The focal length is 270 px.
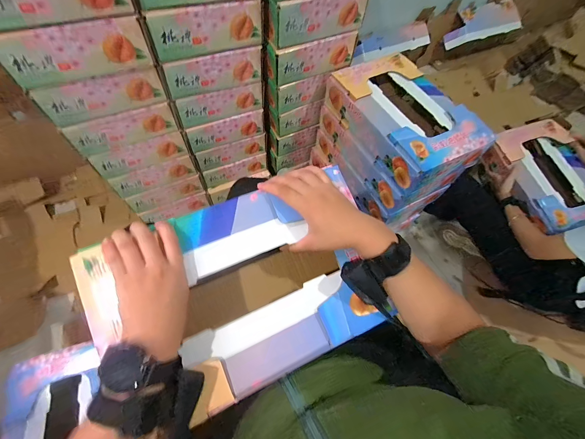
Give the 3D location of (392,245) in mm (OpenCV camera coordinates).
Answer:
(135, 34, 359)

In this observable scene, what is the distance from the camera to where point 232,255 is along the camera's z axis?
0.386 meters

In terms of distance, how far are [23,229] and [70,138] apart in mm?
668

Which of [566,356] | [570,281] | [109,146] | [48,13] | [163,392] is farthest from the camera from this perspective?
[566,356]

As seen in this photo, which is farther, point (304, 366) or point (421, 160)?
point (421, 160)

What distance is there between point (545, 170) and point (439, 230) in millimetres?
397

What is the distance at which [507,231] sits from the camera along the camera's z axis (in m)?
0.872

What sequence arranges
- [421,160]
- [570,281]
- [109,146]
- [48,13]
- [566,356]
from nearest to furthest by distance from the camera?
[48,13]
[421,160]
[109,146]
[570,281]
[566,356]

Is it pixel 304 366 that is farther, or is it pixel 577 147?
pixel 577 147

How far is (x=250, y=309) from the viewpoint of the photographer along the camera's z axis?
17.54 inches

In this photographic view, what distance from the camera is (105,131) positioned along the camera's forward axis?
2.144 feet

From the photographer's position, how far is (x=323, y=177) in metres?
0.406

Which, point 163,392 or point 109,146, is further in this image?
point 109,146

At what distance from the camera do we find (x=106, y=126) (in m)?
0.645

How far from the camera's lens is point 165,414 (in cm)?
28.0

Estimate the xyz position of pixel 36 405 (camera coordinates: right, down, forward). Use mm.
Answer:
(-578, 419, 603)

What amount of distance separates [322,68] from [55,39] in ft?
1.942

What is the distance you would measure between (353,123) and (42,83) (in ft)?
2.292

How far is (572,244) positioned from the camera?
71.4 cm

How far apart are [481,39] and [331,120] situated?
1.246 meters

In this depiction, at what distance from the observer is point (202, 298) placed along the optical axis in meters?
0.433

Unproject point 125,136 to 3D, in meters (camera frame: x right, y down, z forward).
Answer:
(-0.429, -0.215, 0.689)

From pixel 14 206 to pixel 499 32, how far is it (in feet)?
7.702
